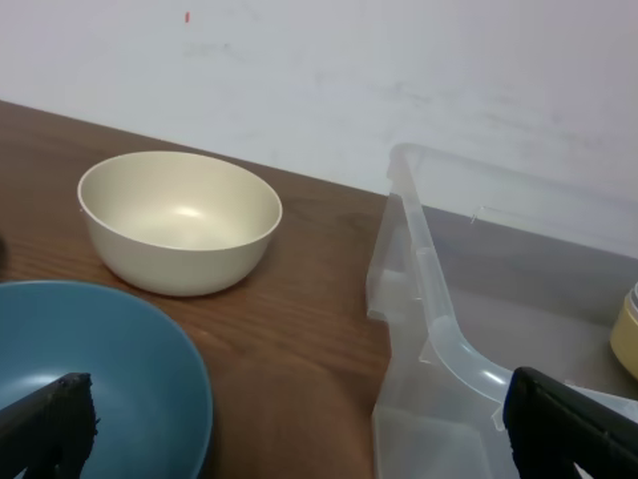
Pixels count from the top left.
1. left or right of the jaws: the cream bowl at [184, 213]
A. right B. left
B
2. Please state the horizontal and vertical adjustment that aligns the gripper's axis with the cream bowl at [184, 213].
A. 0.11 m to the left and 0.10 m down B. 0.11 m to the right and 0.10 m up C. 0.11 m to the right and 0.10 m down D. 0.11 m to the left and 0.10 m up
A
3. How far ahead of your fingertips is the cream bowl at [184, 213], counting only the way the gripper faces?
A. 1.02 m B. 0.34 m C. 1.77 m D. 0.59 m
B
